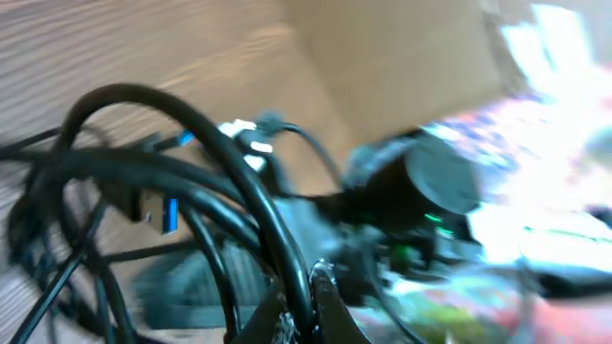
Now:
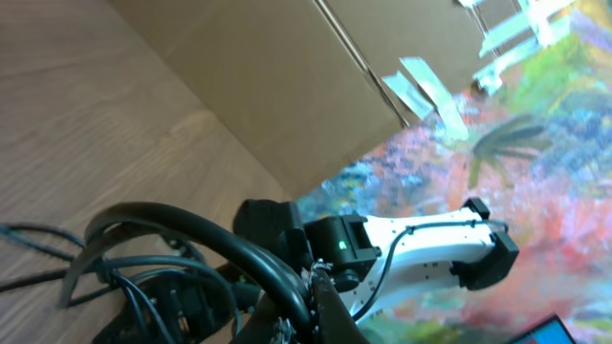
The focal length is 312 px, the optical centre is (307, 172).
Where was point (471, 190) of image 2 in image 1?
[563, 190]
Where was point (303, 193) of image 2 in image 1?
[367, 143]
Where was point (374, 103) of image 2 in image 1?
[482, 59]
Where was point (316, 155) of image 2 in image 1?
[393, 104]
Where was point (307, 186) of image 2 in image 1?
[373, 136]
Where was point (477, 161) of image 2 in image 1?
[586, 158]
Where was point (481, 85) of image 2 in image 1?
out of view
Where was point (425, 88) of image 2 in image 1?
[555, 52]
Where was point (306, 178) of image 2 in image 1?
[375, 127]
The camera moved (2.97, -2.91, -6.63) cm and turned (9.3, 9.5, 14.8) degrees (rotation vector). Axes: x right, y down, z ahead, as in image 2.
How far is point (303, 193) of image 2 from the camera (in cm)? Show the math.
In image 1: (367, 143)
Lens distortion: small
Corrected for the turn = (367, 143) rotated by (-9.3, -9.5, -14.8) degrees = (312, 186)
Shift in x = 312 - 303 = 9 px, too small to triangulate
Estimated depth ≈ 108.0 cm
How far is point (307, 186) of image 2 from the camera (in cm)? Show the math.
In image 1: (373, 136)
Lens distortion: small
Corrected for the turn = (373, 136) rotated by (-9.3, -9.5, -14.8) degrees = (316, 178)
Shift in x = 316 - 307 = 9 px, too small to triangulate
Estimated depth ≈ 106.8 cm
